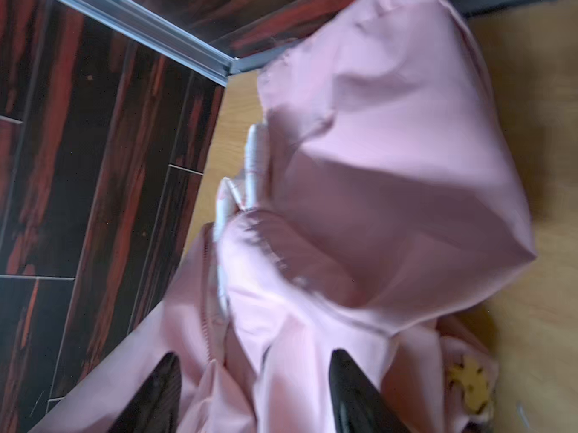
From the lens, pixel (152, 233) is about 0.538 metres away.
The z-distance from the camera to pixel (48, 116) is 0.385 metres.
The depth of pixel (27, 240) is 0.407 metres.
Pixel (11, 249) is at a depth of 0.397 metres.
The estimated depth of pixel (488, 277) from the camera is 0.151 metres.
